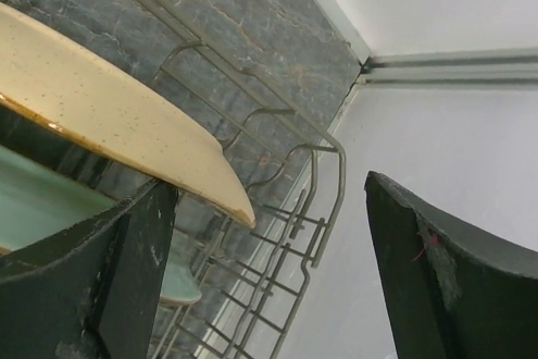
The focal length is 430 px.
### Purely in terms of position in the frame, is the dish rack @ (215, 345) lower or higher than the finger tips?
Lower.

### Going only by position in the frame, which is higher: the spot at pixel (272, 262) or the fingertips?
The fingertips.

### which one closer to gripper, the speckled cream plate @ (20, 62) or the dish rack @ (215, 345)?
The speckled cream plate.

